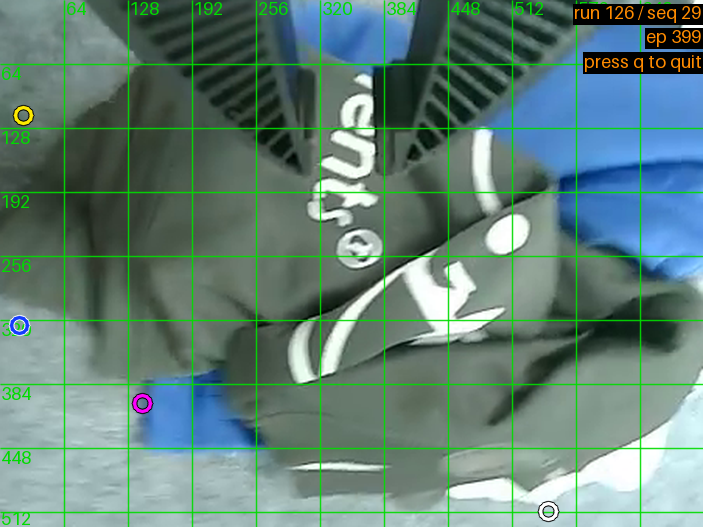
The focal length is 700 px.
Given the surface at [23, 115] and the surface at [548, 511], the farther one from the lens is the surface at [548, 511].
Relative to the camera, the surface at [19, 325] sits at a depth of 26.1 cm.
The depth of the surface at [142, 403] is 28.1 cm.
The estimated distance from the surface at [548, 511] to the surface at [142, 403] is 20.3 cm.
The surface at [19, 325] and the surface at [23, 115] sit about 7.8 cm from each other.
